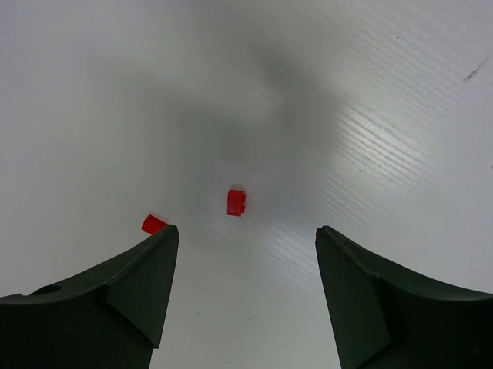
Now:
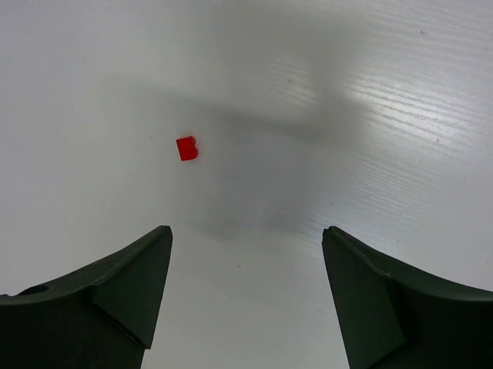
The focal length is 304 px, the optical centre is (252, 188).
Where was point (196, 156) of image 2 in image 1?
[242, 213]
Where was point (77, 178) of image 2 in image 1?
[94, 196]
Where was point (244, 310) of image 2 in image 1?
[239, 358]
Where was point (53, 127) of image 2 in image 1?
[82, 137]
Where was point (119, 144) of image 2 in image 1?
[157, 177]
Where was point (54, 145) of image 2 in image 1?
[76, 156]
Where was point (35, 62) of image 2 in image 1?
[82, 64]
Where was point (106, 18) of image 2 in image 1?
[188, 50]
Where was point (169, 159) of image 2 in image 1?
[210, 206]
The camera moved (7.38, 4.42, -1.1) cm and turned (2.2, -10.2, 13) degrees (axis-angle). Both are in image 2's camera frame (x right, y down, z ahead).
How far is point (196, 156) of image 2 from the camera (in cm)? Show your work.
Match in image 1: (242, 213)
Lens distortion: small
Without the rotation = (242, 213) rotated by (-2.2, 10.2, -13) degrees = (303, 221)
Shift in x = 303 − 196 = 107 px
Pixels from centre = 303 − 252 = 51 px
Depth = (focal length × move right − pixels from centre × move ahead) / shift = (304 × 7.38 − 51 × (-1.1)) / 107 = (2243.52 − (-56.1)) / 107 = 2299.62 / 107 = 21.5 cm
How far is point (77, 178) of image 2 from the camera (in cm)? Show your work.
Match in image 1: (94, 196)
Lens distortion: small
Without the rotation = (94, 196) rotated by (-2.2, 10.2, -13) degrees = (163, 234)
Shift in x = 163 − 77 = 86 px
Pixels from centre = 163 − 252 = -89 px
Depth = (focal length × move right − pixels from centre × move ahead) / shift = (304 × 7.38 − (-89) × (-1.1)) / 86 = (2243.52 − 97.9) / 86 = 2145.62 / 86 = 24.9 cm
